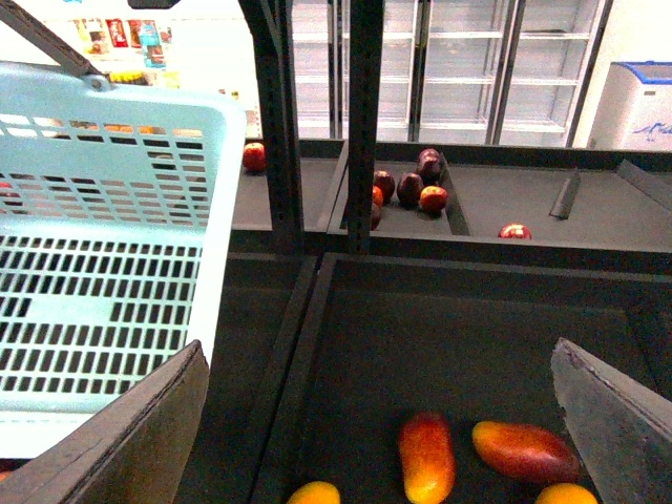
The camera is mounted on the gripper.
The distance from the camera to pixel <155, 347> is 0.415 m.
From where the picture was taken, pixel <291, 175> is about 0.788 m away.
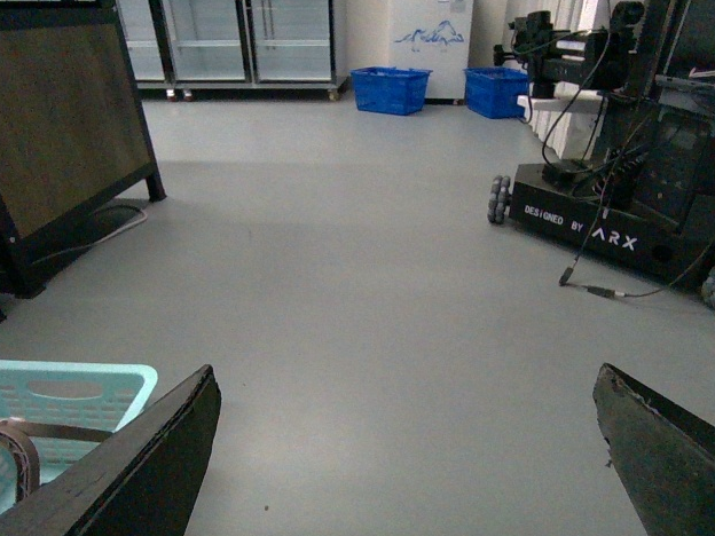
The distance from the camera to pixel <654, 394> is 0.086 m.
From where the picture was taken, pixel <694, 425> is about 0.077 m away.
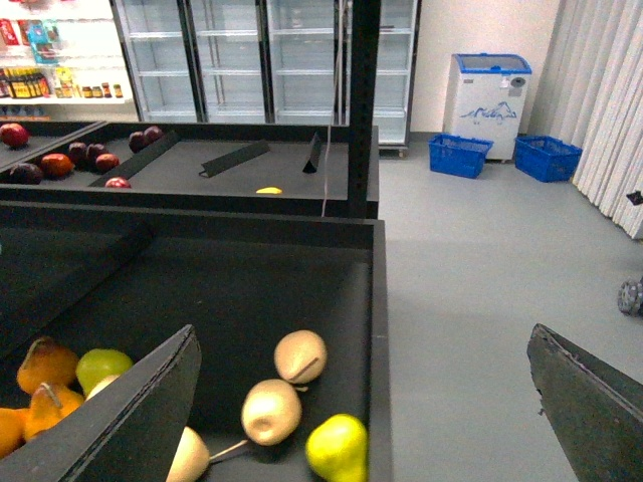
The distance from the camera to pixel <98, 449> is 0.064 m.
From where the picture was taken, pixel <615, 423> is about 0.073 m away.
